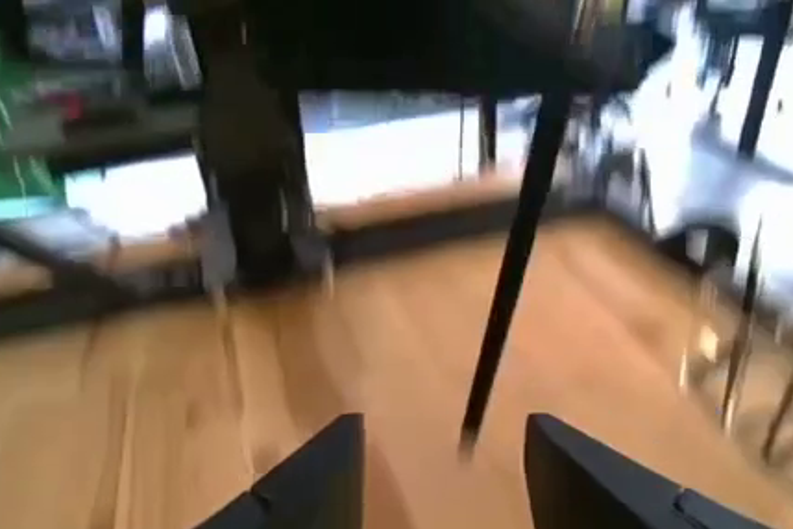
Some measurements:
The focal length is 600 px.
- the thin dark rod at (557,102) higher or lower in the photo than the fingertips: higher
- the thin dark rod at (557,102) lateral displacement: right by 0.02 meters
